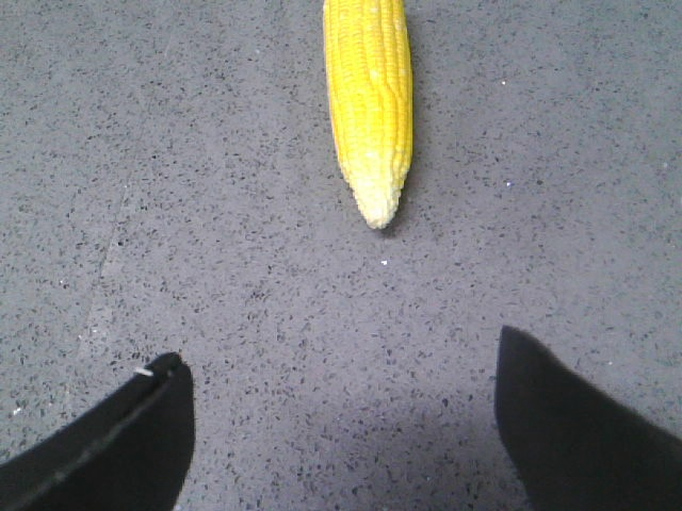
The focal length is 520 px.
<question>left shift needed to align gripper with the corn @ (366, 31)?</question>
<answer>no</answer>
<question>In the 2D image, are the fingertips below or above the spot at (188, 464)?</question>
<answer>above</answer>
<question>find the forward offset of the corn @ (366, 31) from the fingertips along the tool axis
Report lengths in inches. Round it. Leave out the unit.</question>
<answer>9</answer>
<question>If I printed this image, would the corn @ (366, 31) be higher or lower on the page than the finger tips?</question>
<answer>higher</answer>
